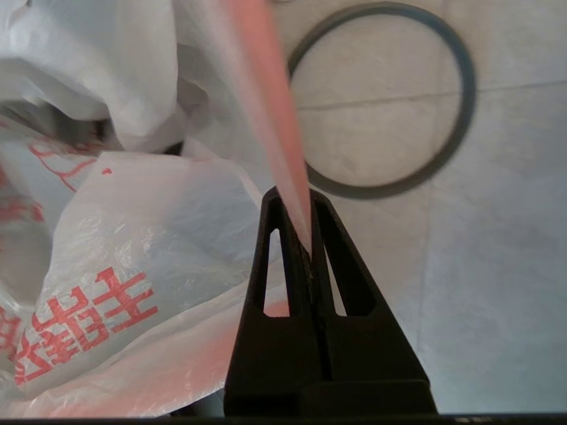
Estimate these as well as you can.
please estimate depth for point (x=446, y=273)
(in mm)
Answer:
roughly 628 millimetres
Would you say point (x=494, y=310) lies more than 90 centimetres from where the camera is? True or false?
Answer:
false
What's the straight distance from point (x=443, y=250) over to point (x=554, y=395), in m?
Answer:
roughly 0.41 metres
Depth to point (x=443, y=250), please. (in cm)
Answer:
roughly 61 centimetres
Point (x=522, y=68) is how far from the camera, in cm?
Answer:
roughly 48 centimetres
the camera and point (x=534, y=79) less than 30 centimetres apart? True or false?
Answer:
false
